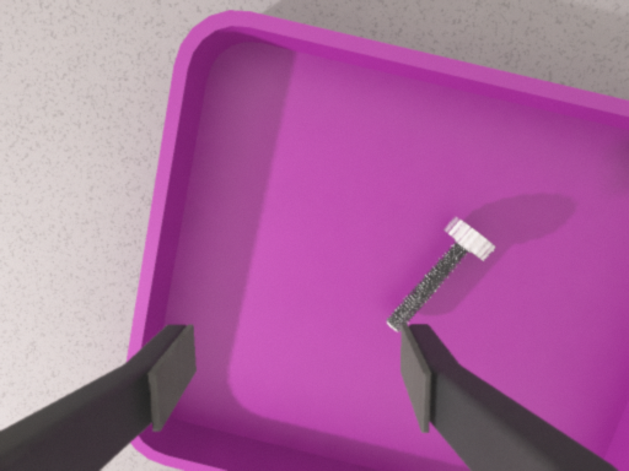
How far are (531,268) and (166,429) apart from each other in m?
0.214

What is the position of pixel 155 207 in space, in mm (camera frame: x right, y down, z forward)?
(-73, -13, 203)

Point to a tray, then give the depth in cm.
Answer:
(349, 225), 22.8 cm

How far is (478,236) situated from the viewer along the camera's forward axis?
201mm

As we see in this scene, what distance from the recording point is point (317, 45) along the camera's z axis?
19.1cm

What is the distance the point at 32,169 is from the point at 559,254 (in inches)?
10.95

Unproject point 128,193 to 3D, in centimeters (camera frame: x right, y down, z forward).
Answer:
(-9.9, -2.2, 23.5)

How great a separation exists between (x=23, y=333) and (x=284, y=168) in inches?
7.04

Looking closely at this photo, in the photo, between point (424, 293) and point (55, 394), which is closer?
point (424, 293)

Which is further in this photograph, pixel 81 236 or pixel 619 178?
pixel 81 236

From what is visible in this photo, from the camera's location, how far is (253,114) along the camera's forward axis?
0.220 m

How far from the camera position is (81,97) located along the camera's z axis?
0.744 feet

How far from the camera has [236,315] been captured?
24.1 centimetres

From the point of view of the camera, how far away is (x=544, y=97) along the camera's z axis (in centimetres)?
18.5

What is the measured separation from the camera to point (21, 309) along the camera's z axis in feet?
0.826

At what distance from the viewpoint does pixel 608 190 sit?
0.217 meters

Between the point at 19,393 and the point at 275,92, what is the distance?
23.0cm

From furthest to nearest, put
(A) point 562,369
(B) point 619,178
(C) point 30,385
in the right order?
(C) point 30,385
(A) point 562,369
(B) point 619,178

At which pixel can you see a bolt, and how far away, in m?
(440, 271), 0.215 m
